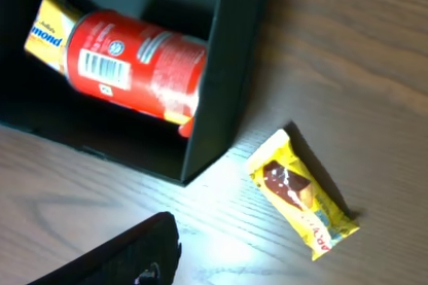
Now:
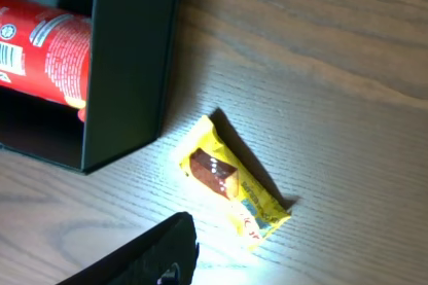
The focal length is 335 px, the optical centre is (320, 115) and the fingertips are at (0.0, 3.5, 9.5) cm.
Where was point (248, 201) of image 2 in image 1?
[321, 212]
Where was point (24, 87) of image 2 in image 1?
[123, 101]
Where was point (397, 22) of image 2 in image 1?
out of view
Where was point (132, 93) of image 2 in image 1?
[221, 108]
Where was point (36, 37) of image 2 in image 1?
[143, 54]
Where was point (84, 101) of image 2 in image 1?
[188, 117]
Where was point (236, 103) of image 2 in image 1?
[309, 118]
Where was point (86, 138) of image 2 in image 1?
[189, 152]
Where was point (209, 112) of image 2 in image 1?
[282, 126]
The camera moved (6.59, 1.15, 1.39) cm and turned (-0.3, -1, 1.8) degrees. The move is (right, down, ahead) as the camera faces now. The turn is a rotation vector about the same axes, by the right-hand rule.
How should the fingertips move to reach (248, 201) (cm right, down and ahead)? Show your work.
Match in image 1: (321, 212)
Lens distortion: small
Without the rotation = (321, 212) rotated by (0.3, 1, -1.8) degrees = (330, 210)
Shift in x = 330 - 248 = 82 px
Pixels from centre = 330 - 320 = 10 px
Depth = (focal length * move right - pixels from centre * move ahead) / shift = (335 * 6.59 - 10 * 1.39) / 82 = (2207.65 - 13.9) / 82 = 2193.75 / 82 = 26.8 cm
Right of the camera = (x - centre x) * depth / focal length = (248 - 320) * 26.8 / 335 = -5.8 cm
Down from the camera = (y - centre y) * depth / focal length = (201 - 115) * 26.8 / 335 = 6.9 cm
From the fingertips = (right, down, depth) - fingertips = (-5.8, 6.9, 26.8) - (0.0, 3.5, 9.5) = (-5.8, 3.4, 17.3) cm
Between the fingers? no
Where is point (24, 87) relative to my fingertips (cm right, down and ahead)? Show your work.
Match in image 1: (123, 101)
Lens distortion: small
Without the rotation = (123, 101) rotated by (0.3, 1, -1.8) degrees = (130, 105)
Shift in x = 130 - 24 = 106 px
Pixels from centre = 130 - 320 = -190 px
Depth = (focal length * move right - pixels from centre * move ahead) / shift = (335 * 6.59 - (-190) * 1.39) / 106 = (2207.65 - (-264.1)) / 106 = 2471.75 / 106 = 23.3 cm
Right of the camera ~ -20.9 cm
Down from the camera ~ -2.0 cm
From the fingertips = (right, down, depth) - fingertips = (-20.9, -2.0, 23.3) - (0.0, 3.5, 9.5) = (-20.9, -5.5, 13.8) cm
Between the fingers? no
